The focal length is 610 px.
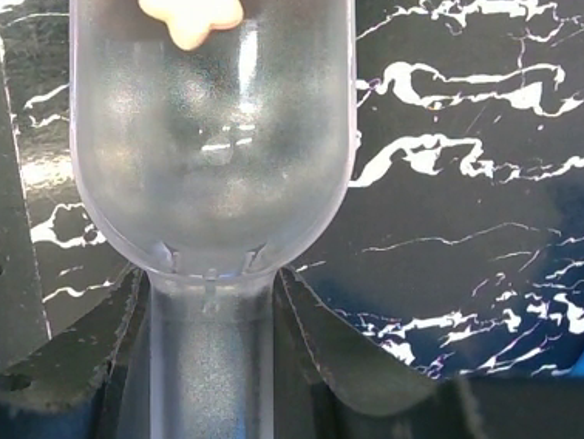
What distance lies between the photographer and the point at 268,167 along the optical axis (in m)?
0.125

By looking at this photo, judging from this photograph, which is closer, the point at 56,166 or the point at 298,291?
the point at 298,291

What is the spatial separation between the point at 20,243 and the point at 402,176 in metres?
0.197

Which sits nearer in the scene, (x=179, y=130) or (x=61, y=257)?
(x=179, y=130)

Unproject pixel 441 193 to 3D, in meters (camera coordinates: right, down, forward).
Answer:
(0.080, -0.014, 0.341)

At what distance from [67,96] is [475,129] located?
0.676 feet

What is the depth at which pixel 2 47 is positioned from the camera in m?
0.226

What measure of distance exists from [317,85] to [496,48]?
0.209 m

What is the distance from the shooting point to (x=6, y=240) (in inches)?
11.03

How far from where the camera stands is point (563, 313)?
16.84 inches

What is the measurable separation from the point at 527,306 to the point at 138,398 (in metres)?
0.365

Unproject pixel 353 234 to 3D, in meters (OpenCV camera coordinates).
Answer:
(0.032, 0.008, 0.334)

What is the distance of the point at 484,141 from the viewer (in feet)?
1.089

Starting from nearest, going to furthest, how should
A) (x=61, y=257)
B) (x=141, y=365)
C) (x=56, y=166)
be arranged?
1. (x=141, y=365)
2. (x=56, y=166)
3. (x=61, y=257)

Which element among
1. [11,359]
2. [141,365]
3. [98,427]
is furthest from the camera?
[11,359]

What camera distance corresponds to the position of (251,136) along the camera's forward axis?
123 mm

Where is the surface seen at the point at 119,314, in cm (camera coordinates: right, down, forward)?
(-2.9, 1.6, 10.1)

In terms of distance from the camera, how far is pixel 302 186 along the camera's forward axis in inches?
5.04

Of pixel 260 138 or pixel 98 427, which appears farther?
pixel 260 138

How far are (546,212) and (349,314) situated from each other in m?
0.130

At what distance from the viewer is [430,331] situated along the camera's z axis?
394 mm

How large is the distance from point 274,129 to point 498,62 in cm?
22.1

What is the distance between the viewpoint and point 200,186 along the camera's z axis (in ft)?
0.402
